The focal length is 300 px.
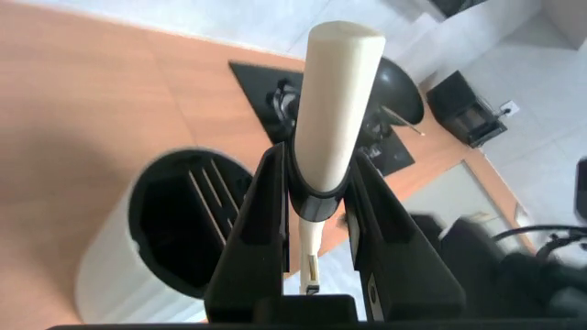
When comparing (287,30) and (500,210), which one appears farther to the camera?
(500,210)

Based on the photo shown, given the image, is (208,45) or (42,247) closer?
(42,247)

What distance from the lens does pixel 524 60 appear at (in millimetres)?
1654

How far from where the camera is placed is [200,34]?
2.361 feet

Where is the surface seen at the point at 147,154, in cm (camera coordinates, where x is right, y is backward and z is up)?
(-24.1, -47.9, 2.1)

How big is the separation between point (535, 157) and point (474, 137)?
1.234 ft

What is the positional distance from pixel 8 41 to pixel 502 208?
1897 millimetres

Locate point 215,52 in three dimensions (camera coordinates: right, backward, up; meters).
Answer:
(-0.196, -0.721, 0.281)

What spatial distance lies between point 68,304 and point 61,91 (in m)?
0.312

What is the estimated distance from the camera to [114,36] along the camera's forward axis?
1.834 feet

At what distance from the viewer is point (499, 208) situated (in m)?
1.513

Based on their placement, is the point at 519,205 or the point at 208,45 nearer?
the point at 208,45

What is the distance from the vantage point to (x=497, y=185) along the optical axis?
1.664m

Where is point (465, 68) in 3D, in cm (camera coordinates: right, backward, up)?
(105.9, -182.5, 61.5)

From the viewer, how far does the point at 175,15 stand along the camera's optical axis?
2.131ft

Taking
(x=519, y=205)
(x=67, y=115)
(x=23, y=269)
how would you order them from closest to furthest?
(x=23, y=269) < (x=67, y=115) < (x=519, y=205)

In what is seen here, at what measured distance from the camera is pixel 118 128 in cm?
46.9

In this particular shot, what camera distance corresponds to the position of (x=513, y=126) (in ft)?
5.639

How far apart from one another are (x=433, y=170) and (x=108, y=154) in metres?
1.148

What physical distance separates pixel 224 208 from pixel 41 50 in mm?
442

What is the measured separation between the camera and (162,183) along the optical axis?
0.245 metres

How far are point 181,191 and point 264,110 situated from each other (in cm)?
49.8

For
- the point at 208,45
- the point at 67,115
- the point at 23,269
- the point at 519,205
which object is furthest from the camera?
the point at 519,205
